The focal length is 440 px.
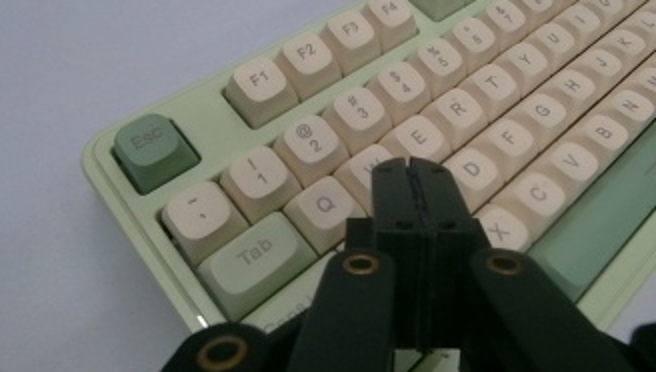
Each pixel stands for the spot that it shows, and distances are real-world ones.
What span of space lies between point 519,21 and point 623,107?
0.165ft

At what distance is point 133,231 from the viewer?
0.410 ft

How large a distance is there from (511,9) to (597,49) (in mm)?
38

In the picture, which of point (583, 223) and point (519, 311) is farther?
point (583, 223)

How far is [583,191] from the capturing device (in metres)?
0.13

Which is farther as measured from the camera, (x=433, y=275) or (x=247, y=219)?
(x=247, y=219)

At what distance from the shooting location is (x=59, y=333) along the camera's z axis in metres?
0.14

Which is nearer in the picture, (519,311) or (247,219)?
(519,311)

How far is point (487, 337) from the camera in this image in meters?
0.06

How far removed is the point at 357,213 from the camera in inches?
4.94

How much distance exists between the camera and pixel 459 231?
75mm

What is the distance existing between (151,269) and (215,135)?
44 mm

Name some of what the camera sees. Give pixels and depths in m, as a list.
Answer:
- green Esc key (153, 145): 0.127 m

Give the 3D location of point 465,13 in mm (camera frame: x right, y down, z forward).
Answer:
(56, -71, 171)

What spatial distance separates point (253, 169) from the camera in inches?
4.98

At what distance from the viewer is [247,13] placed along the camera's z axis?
21.2 cm

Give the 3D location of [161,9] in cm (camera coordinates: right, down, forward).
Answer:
(-8.0, -8.6, 21.3)

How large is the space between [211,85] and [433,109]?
7.5cm
